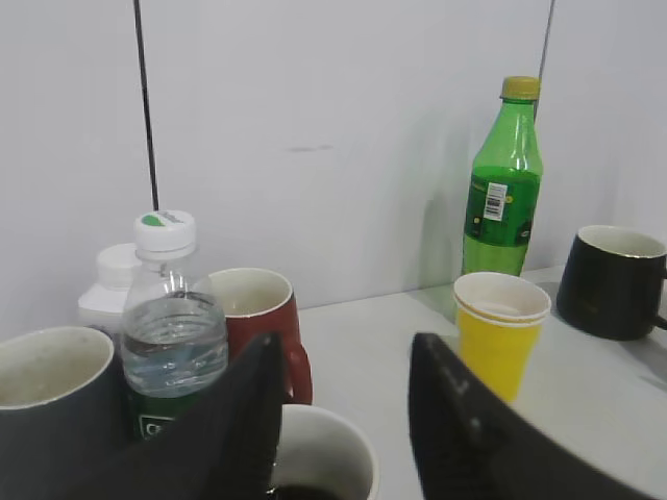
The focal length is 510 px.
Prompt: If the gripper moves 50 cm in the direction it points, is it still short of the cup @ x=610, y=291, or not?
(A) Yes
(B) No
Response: B

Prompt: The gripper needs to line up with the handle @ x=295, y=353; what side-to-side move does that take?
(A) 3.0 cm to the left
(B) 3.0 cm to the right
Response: A

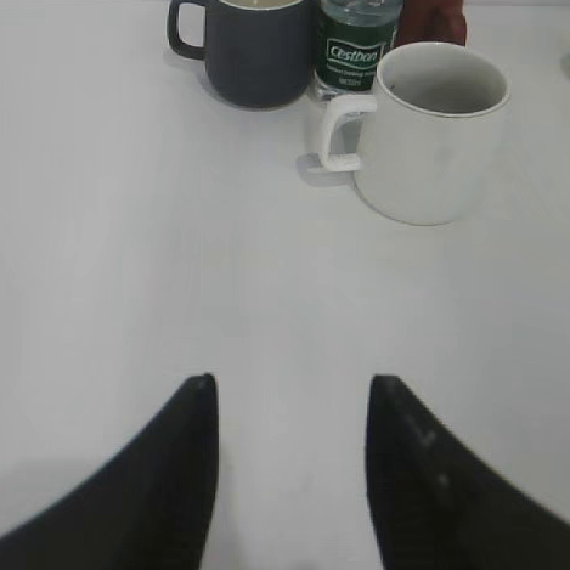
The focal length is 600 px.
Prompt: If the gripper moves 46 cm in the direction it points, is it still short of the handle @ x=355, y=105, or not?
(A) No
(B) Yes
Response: A

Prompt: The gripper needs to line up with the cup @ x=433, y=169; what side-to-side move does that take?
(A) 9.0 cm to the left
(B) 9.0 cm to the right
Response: B

